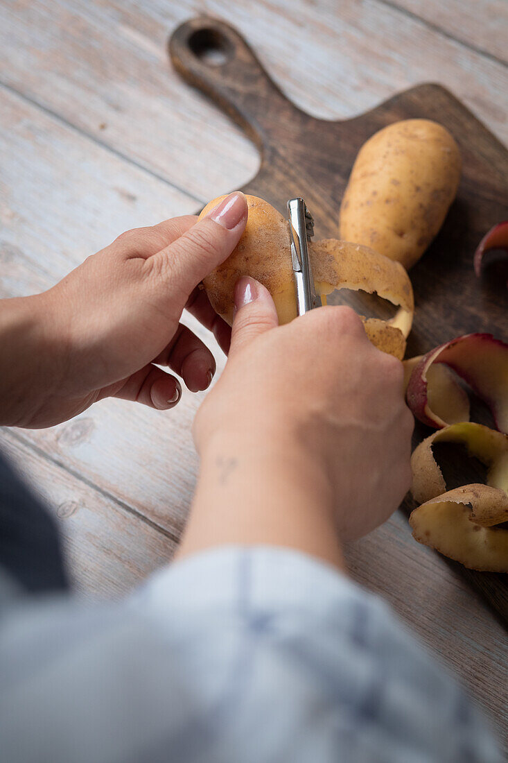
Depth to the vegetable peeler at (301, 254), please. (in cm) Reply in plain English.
The distance between the lens and the vegetable peeler at (301, 254) is 39.4 cm.

